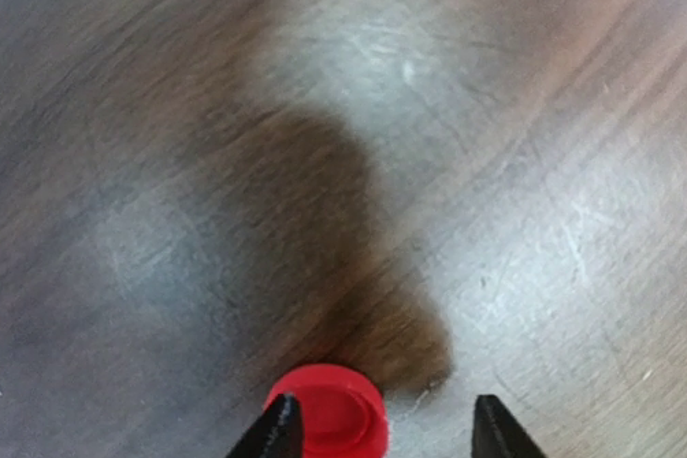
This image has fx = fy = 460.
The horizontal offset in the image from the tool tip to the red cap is 11 mm to the left.
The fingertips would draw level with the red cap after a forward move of 8 mm.
